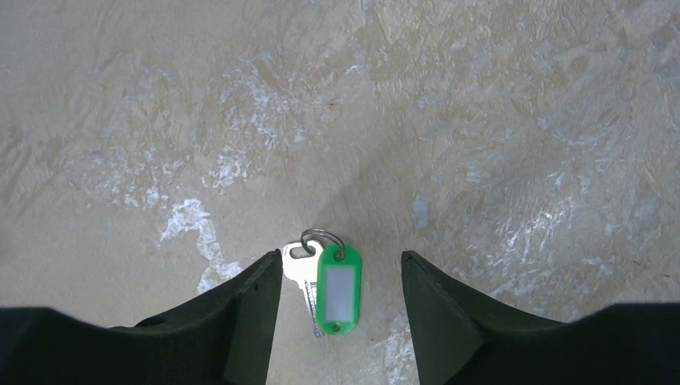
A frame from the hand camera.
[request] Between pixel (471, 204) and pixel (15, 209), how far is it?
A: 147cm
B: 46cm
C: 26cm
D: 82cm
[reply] C
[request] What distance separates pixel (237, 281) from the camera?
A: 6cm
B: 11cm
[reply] B
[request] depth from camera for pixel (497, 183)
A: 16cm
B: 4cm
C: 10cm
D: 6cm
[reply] A
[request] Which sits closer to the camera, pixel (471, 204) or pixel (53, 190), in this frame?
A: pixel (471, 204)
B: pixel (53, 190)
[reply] A
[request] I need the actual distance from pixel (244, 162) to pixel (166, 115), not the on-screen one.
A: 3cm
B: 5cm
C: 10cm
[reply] B
